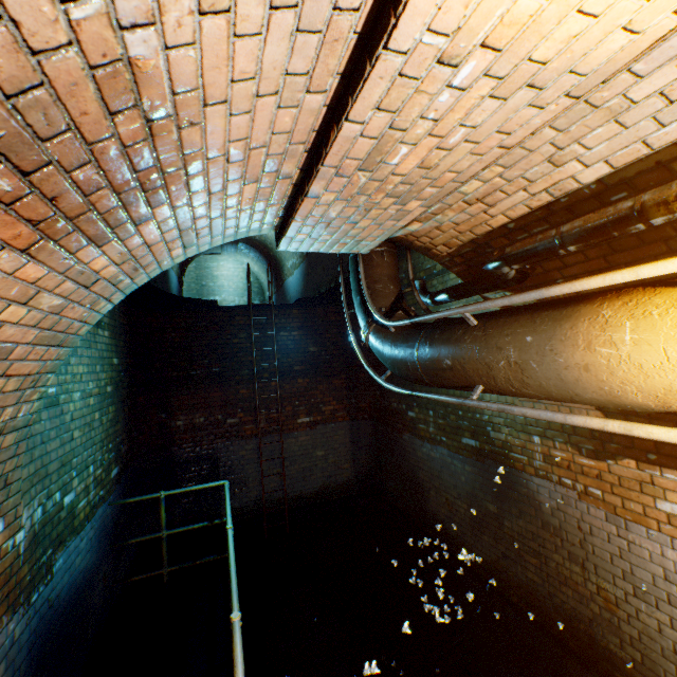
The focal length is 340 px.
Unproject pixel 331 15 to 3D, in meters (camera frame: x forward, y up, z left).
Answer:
(0.96, 0.91, 0.02)

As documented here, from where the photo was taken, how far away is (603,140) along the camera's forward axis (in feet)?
5.06

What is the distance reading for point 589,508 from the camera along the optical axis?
315 centimetres

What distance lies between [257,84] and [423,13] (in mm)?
539

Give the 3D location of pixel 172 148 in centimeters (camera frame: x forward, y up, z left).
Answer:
(122, 69, 60)

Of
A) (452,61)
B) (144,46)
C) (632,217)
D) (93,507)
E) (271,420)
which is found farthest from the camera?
(271,420)

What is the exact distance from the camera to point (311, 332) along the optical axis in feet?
24.4

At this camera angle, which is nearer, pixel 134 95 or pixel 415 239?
pixel 134 95

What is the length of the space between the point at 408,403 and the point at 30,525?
5064mm

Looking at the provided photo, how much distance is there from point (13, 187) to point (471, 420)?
4814 millimetres

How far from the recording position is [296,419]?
720 centimetres

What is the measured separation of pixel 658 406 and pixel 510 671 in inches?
167

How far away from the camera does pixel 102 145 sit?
1020 millimetres

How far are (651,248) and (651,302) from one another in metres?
1.24

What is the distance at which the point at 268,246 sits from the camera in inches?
635

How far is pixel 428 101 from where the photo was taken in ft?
3.94

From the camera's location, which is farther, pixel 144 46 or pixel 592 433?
pixel 592 433

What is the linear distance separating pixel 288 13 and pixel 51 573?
13.3 ft

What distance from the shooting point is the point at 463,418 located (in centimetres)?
475

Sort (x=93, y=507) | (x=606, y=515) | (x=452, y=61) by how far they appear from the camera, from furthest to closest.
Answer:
1. (x=93, y=507)
2. (x=606, y=515)
3. (x=452, y=61)

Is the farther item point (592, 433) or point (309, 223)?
point (592, 433)

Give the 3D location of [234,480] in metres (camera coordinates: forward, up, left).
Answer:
(6.71, -2.82, 2.06)

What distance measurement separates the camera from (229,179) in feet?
5.35
